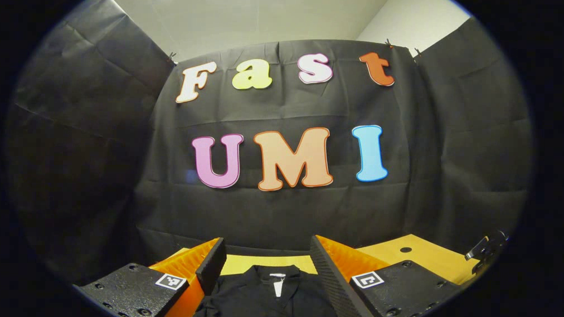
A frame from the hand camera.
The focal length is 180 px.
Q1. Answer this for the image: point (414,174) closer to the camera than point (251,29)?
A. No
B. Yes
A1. B. Yes

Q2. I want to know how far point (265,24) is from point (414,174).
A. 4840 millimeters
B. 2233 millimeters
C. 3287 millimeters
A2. B. 2233 millimeters

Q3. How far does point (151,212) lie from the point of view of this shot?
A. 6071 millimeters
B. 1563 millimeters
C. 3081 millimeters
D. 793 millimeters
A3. D. 793 millimeters

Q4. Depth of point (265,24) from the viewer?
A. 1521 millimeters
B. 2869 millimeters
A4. A. 1521 millimeters

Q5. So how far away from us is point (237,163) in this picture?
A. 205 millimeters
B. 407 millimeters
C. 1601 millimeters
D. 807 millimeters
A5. D. 807 millimeters

